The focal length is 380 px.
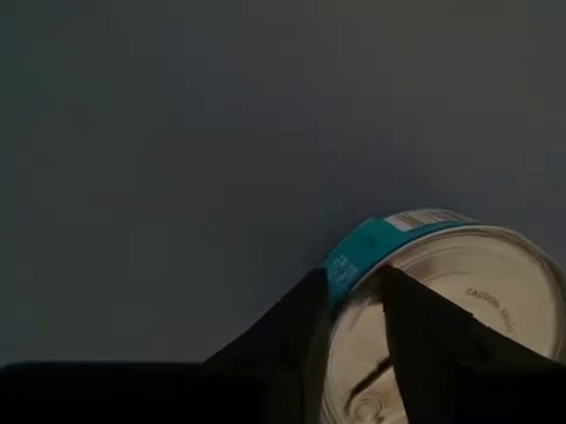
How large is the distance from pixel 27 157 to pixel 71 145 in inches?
0.50

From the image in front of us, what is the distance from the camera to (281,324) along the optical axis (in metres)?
0.069

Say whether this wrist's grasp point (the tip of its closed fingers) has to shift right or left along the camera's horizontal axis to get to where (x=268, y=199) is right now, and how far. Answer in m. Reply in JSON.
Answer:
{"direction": "left", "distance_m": 0.026}

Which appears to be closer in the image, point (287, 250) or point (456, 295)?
point (456, 295)

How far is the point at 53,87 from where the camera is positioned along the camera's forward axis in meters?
0.117

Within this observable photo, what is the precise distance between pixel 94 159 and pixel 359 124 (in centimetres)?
8.4

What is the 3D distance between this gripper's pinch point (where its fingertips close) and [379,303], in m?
0.009

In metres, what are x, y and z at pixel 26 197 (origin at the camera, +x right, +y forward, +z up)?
(-0.077, 0.123, 0.004)

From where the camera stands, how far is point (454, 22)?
0.123m

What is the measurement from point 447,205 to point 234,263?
0.263 feet

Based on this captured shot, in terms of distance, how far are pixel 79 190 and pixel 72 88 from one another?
0.030m

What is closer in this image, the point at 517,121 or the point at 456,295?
the point at 456,295

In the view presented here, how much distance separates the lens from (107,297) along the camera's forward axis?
13.2cm

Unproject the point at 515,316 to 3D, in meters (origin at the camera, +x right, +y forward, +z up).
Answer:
(0.073, 0.113, -0.033)

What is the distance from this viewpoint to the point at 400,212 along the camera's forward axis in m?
0.135

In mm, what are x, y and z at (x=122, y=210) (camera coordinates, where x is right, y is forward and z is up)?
(-50, 126, 1)

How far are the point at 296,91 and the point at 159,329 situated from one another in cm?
9.3

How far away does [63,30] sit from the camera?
11.4cm

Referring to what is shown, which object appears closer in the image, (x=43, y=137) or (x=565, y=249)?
(x=43, y=137)

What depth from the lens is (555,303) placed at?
0.114m

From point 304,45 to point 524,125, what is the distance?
85 mm

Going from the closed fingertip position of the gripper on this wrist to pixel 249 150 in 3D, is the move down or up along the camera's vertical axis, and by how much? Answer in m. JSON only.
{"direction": "up", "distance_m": 0.039}

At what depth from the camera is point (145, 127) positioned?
0.122m

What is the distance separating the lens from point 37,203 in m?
0.123

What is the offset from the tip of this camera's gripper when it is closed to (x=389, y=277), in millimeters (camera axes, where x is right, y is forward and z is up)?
(5, -15, 3)
